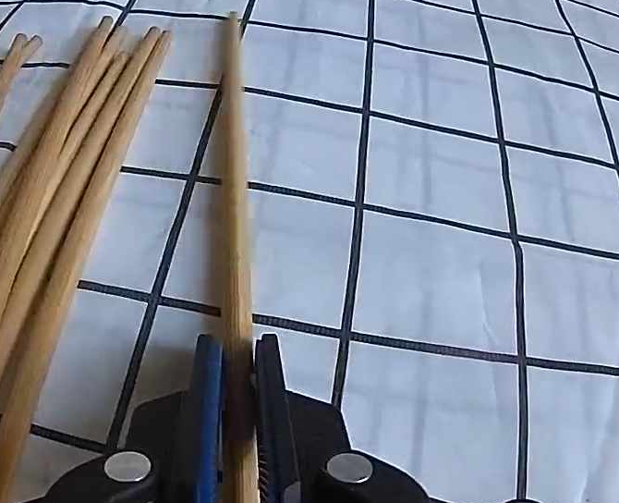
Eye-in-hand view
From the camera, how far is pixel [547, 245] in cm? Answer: 15.7
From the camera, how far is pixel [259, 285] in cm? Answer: 14.0
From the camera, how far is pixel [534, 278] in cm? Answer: 15.1
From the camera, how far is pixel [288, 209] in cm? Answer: 15.3
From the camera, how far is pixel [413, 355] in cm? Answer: 13.5
